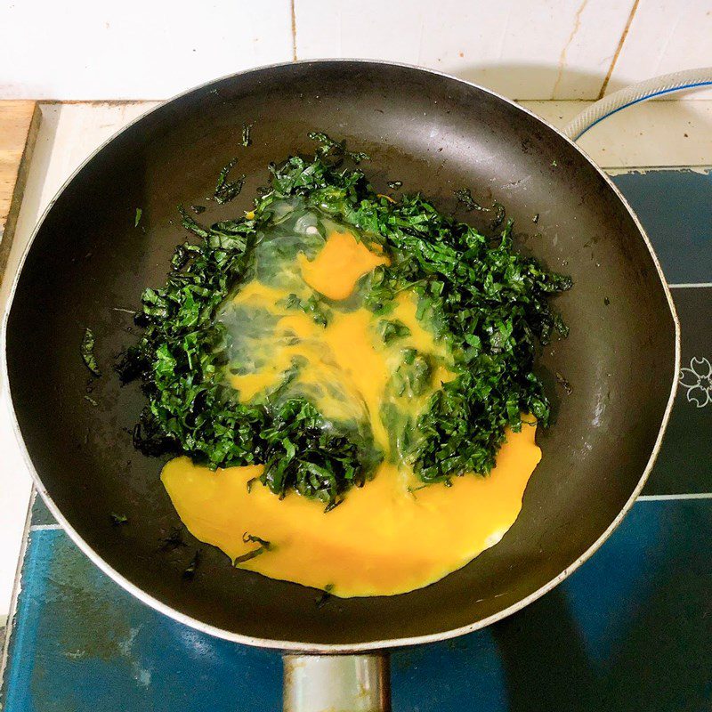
Edge to edge, the raw beaten egg spans 145 millimeters.
